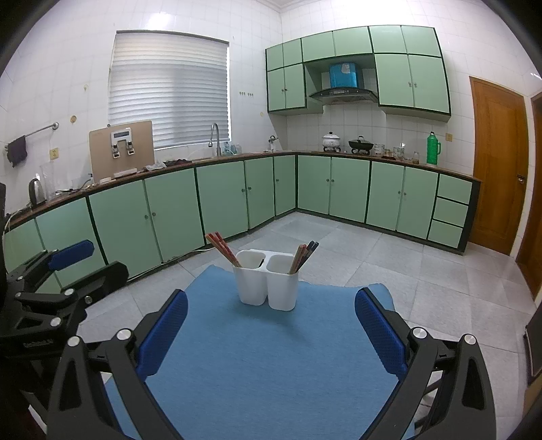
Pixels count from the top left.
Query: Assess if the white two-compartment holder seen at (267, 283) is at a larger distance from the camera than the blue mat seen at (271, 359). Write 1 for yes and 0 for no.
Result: 1
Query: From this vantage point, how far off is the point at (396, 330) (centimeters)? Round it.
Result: Depth: 7 cm.
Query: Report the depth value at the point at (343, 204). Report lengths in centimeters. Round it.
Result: I'd estimate 225 cm.
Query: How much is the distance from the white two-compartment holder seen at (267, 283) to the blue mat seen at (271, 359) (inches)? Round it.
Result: Best guess: 7 in.
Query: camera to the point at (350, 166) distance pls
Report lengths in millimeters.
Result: Depth: 2035 mm.
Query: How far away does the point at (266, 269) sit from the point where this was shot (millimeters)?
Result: That's 429 mm.
